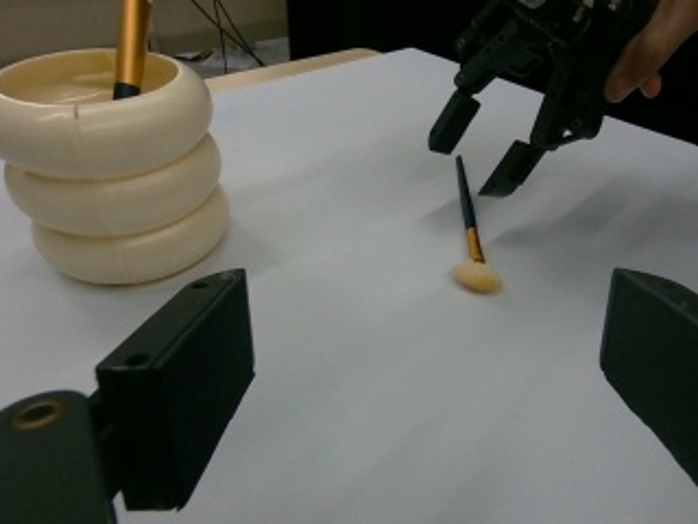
Along the camera's viewing axis, how much farther is point (x=448, y=145) than point (x=487, y=322) (centimeters)? -> Point (x=448, y=145) sits 6.3 cm further back.
Tell me how far into the scene point (x=557, y=140) sits, measured from the camera. (in centimeters) -> Point (x=557, y=140) sits about 25.0 cm away.
distance camera point (x=280, y=241)
(in centimeters) -> The depth is 30.4 cm.
Answer this for the image: point (x=64, y=352) closer to the camera than point (x=552, y=287)? -> yep
Need depth of point (x=380, y=459) from the camera. (in centimeters) -> About 19.3 cm.
